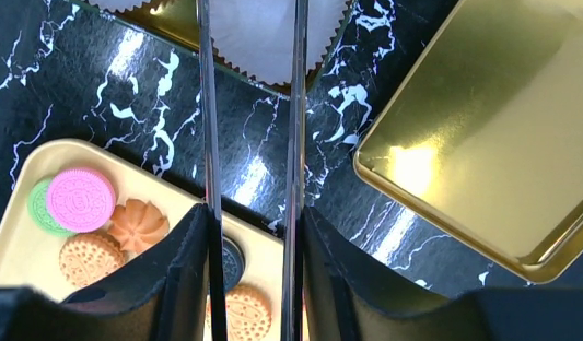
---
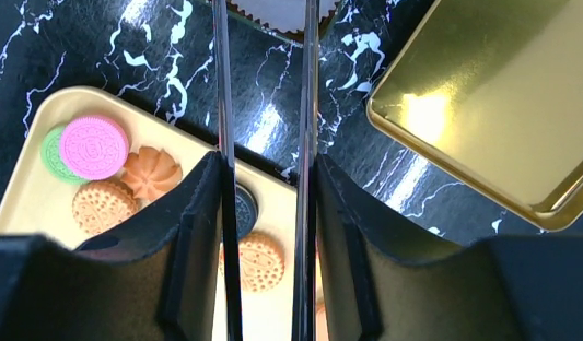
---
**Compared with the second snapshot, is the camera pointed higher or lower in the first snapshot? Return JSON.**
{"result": "higher"}

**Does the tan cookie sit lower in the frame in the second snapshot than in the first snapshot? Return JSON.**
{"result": "no"}

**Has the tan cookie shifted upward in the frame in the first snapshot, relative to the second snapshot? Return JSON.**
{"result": "no"}

